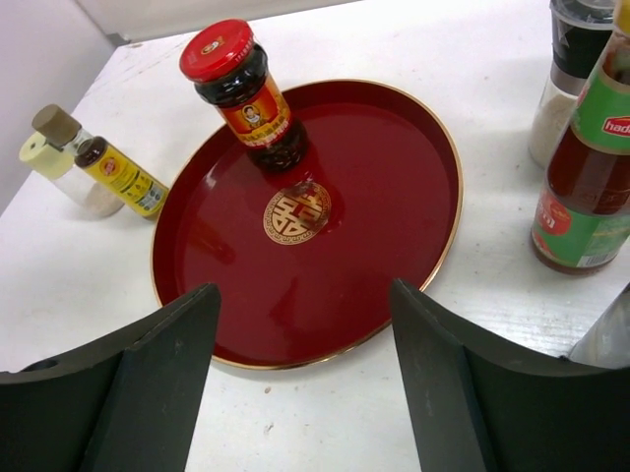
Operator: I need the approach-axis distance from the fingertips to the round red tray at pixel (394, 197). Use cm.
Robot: 16.6
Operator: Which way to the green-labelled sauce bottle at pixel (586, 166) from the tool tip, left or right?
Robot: right
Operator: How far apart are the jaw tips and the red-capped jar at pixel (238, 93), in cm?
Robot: 22.4
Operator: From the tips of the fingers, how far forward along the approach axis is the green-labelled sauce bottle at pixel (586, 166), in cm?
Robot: 6.0
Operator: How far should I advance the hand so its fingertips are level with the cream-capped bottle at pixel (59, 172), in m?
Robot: 0.246
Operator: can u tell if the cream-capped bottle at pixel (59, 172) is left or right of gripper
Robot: left
